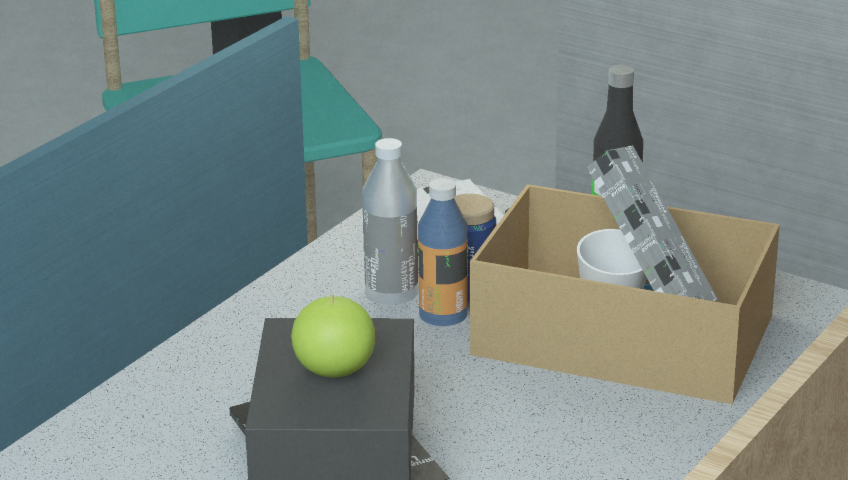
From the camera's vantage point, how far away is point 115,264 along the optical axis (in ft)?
8.27

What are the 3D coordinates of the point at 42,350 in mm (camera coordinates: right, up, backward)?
(-462, -134, -2445)

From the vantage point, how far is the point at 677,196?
12.076 ft

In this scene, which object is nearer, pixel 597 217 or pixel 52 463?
pixel 52 463

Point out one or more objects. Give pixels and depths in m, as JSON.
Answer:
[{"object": "bottle", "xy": [443, 257], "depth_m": 2.284}]

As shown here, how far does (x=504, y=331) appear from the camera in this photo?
2.24 m

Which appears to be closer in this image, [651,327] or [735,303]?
[651,327]

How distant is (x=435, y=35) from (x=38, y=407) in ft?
9.69

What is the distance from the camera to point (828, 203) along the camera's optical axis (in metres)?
3.51

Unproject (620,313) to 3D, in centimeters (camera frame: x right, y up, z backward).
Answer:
(21.1, -7.9, -217.4)

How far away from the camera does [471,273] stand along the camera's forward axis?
87.38 inches

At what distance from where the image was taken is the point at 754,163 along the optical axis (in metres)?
3.56

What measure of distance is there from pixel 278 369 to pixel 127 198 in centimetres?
55.4

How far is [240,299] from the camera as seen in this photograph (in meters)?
2.38

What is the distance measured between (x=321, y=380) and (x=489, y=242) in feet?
1.07

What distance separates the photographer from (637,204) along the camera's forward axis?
7.244ft

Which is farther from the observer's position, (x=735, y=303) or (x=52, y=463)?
(x=735, y=303)

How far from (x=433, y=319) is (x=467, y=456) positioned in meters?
0.27
